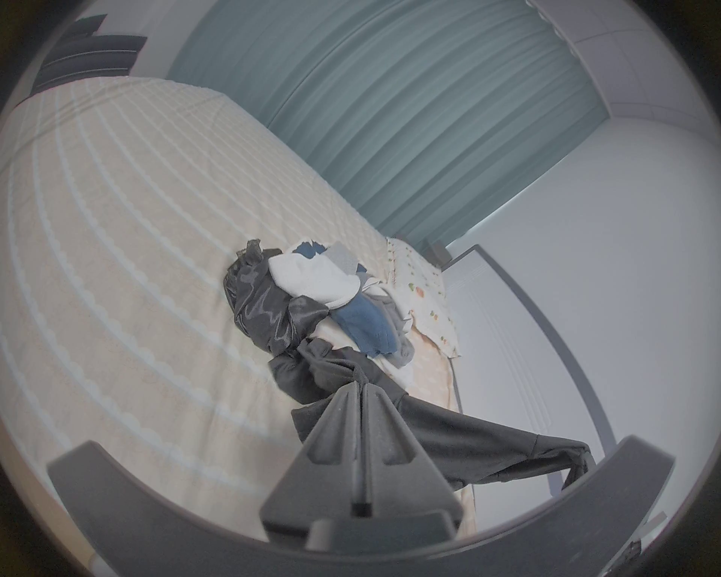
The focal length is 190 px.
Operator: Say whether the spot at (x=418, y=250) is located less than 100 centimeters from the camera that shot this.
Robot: No
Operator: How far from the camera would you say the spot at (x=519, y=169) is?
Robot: 109.9 centimeters
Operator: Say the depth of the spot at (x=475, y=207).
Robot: 135.4 centimeters
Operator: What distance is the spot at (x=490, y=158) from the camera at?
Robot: 111.0 centimeters
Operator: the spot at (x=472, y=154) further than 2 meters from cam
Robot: No
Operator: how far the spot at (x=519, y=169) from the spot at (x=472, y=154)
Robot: 43.3 centimeters
